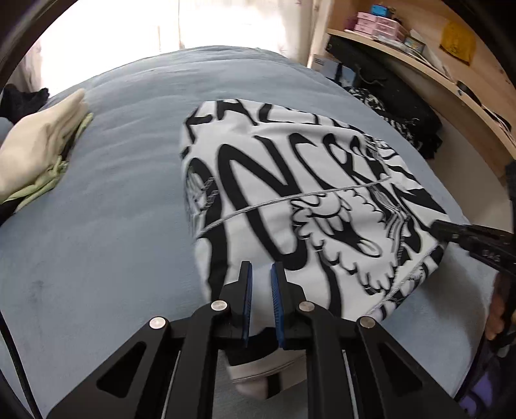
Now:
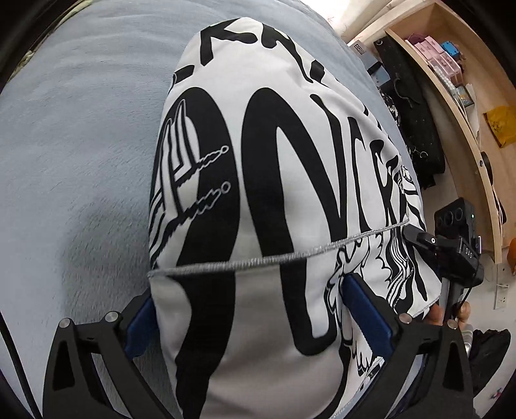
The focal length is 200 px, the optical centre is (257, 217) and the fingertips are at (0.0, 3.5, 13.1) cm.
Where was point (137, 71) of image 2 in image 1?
[152, 160]
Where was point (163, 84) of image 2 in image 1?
[174, 164]
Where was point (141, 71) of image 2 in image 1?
[155, 160]
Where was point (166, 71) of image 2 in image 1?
[172, 155]
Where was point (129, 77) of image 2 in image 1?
[148, 166]
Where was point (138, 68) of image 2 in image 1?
[152, 159]
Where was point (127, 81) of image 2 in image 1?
[151, 168]
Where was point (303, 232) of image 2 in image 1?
[253, 197]
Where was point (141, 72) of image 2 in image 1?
[155, 160]
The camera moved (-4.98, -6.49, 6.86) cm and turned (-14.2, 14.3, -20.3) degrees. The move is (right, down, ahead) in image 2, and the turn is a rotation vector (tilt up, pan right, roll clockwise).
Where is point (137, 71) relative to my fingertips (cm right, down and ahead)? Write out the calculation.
In image 1: (152, 160)
Lens distortion: too large to triangulate
Depth: about 11.9 cm
Right of the camera: about -10.9 cm
Down from the camera: about -13.4 cm
Offset = (right, down, depth) - fingertips = (-10.9, -13.4, 11.9) - (0.0, 3.5, 13.1) = (-10.9, -16.9, -1.2) cm
Would closing now pinch that exact spot? no
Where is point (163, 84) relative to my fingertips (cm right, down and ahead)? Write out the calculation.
In image 1: (174, 164)
Lens distortion: too large to triangulate
Depth: about 13.1 cm
Right of the camera: about -8.2 cm
Down from the camera: about -11.7 cm
Offset = (right, down, depth) - fingertips = (-8.2, -11.7, 13.1) - (0.0, 3.5, 13.1) = (-8.2, -15.2, 0.0) cm
Would closing now pinch that exact spot? no
